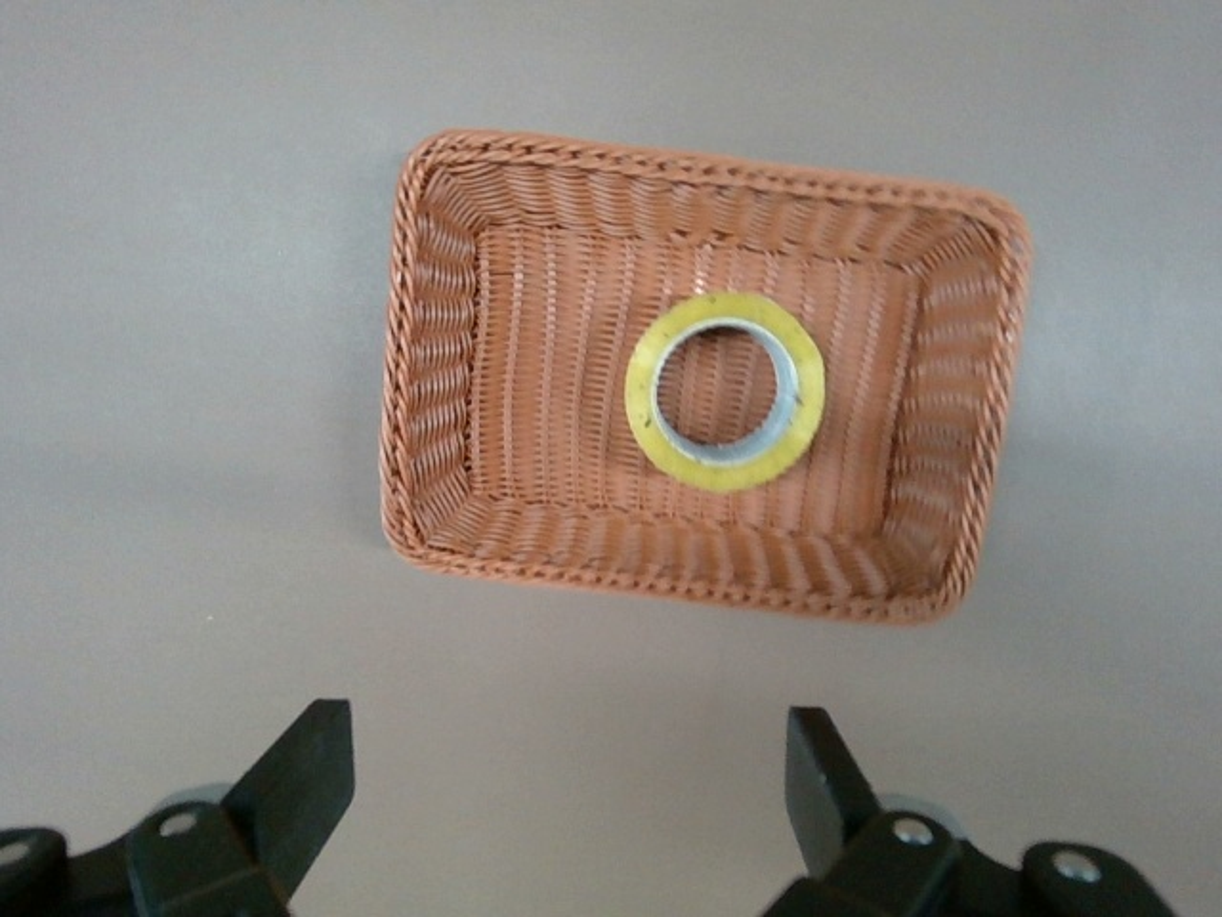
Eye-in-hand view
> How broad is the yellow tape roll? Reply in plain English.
About 11.2 centimeters.
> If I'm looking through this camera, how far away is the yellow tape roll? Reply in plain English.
The yellow tape roll sits about 42.6 centimeters away.
